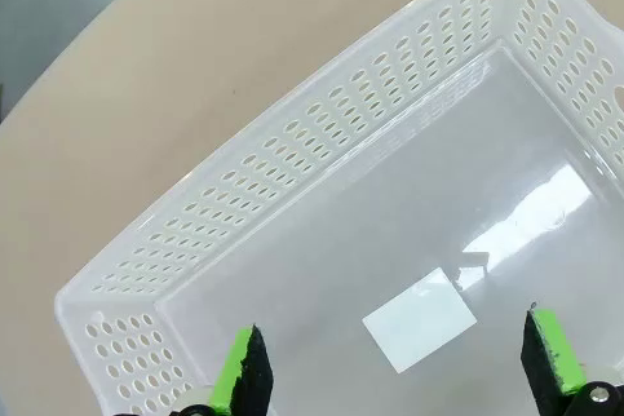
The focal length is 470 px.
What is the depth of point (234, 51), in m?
0.276
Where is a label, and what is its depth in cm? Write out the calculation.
Location: (416, 322)
Opposite edges: (380, 347), (458, 294)
Apparent span = sqrt((458 - 380)^2 + (347 - 294)^2) = 94 px
True span: about 5.0 cm
Distance = focal length * true span / apparent span = 470 * 5.0 / 94 = 25.0 cm
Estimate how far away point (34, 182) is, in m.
0.291
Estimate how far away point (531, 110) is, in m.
0.243
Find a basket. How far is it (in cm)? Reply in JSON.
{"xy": [353, 115], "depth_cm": 22.7}
